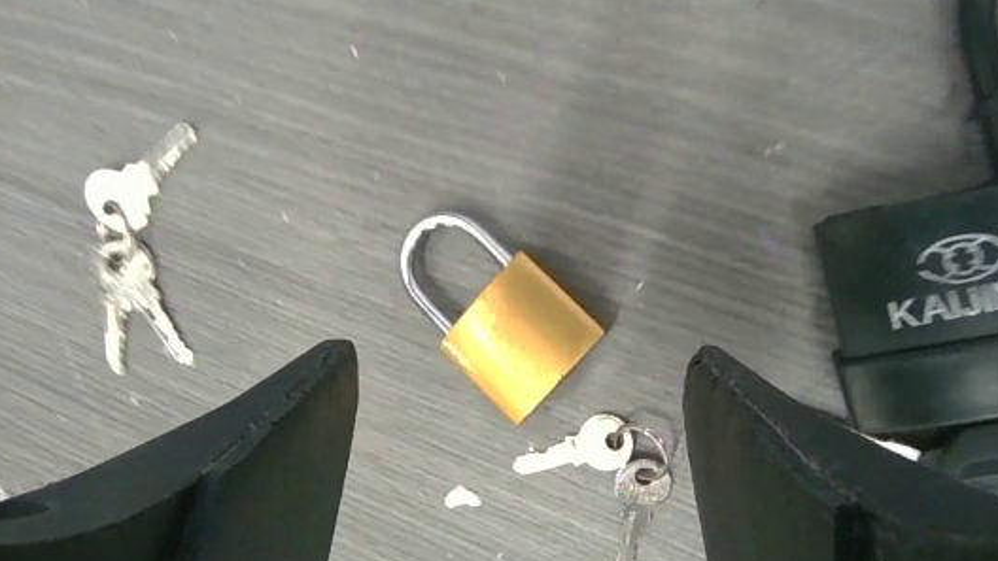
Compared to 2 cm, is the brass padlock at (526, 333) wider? yes
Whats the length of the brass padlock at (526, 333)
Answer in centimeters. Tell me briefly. About 5.8 cm.
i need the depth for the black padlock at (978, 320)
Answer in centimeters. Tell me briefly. 16.8 cm from the camera.
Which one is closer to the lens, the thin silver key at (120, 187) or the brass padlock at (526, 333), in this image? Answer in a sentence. The nearer one is the brass padlock.
